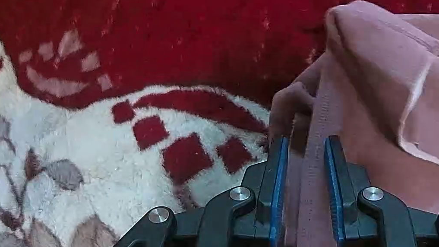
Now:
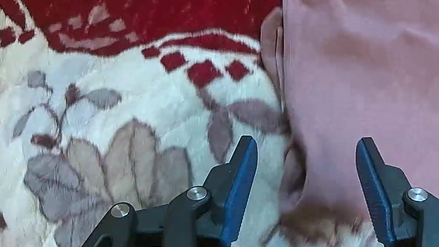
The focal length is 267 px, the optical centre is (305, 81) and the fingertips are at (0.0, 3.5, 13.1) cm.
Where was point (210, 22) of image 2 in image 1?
[206, 70]
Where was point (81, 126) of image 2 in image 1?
[43, 207]
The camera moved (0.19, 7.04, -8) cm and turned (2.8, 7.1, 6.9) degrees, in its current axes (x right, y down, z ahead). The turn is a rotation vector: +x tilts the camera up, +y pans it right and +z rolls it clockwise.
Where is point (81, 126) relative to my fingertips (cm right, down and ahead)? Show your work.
In image 1: (43, 207)
Lens distortion: too large to triangulate
Depth ≈ 14.2 cm
Right of the camera ≈ -16.4 cm
Down from the camera ≈ 3.3 cm
Offset = (right, down, depth) − fingertips = (-16.4, 3.3, 14.2) − (0.0, 3.5, 13.1) = (-16.4, -0.2, 1.1) cm
Between the fingers? no
